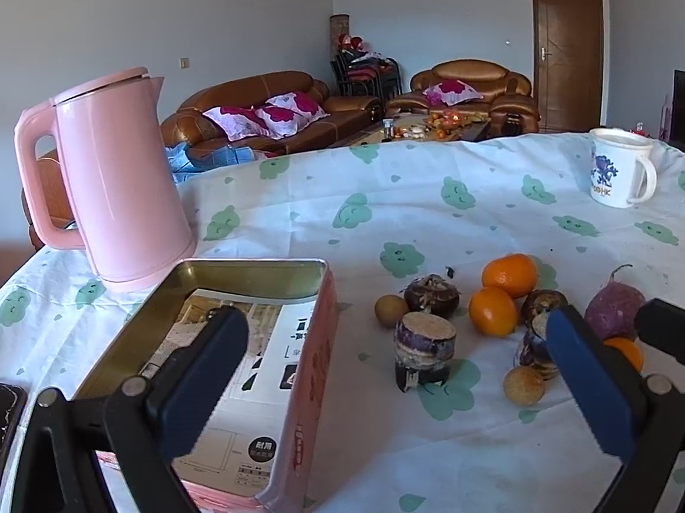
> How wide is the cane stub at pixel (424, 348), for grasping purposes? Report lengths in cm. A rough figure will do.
My estimate is 4 cm.
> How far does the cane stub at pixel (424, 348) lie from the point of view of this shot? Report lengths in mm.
Approximately 208 mm.
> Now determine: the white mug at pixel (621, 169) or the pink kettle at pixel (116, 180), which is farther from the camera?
The white mug is farther.
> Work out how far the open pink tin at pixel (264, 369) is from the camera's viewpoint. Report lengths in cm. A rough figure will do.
It's 23 cm away.
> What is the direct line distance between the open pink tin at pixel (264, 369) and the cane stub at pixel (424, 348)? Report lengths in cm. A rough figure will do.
Best guess: 12 cm.
